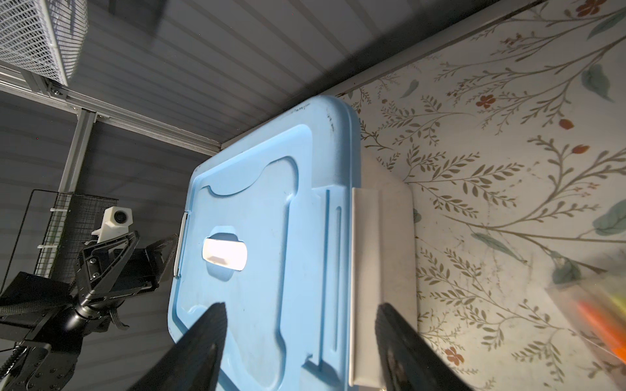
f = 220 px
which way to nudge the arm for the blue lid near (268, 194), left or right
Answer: Left.
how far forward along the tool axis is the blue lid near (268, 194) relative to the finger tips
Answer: 4.2 inches.
